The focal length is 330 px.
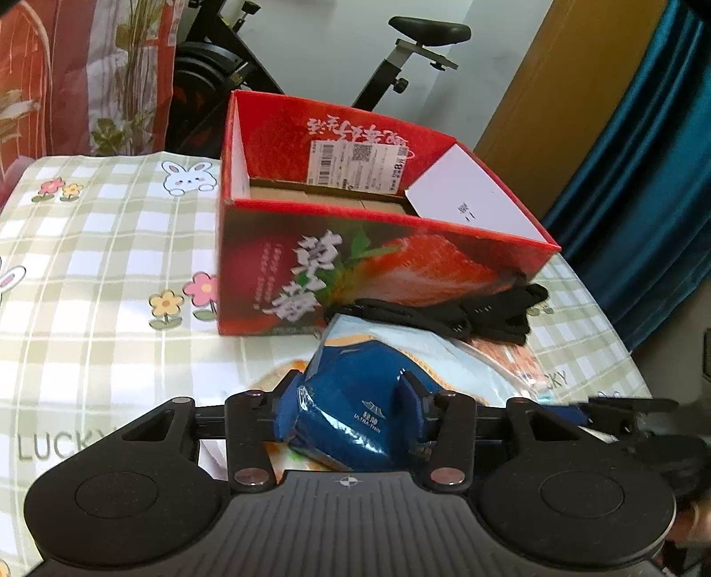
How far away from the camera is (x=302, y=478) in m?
0.060

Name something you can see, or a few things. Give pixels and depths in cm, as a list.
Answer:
- cotton pad bag (355, 399): 14.3 cm
- checked tablecloth (89, 266): 24.2 cm
- strawberry box (355, 266): 22.5 cm

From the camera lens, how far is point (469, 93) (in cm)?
86.2

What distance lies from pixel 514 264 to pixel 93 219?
0.433m

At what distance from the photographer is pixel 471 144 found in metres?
0.830

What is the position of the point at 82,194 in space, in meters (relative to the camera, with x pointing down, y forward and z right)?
(-0.130, 0.293, -0.327)

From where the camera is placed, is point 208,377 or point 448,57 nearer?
point 208,377

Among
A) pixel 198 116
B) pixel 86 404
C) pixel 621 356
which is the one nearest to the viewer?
pixel 86 404

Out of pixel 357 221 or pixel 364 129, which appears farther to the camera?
pixel 364 129

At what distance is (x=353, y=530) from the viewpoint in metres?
0.046

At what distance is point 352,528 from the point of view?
4.7cm

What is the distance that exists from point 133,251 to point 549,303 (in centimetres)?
55.0

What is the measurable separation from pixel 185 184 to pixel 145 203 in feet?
0.205

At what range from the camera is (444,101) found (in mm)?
1012

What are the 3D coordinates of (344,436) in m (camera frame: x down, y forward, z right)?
(0.057, 0.132, -0.002)

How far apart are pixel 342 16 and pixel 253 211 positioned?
119.8cm

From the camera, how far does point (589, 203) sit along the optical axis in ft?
2.511

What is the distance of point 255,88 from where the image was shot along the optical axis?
83.9cm
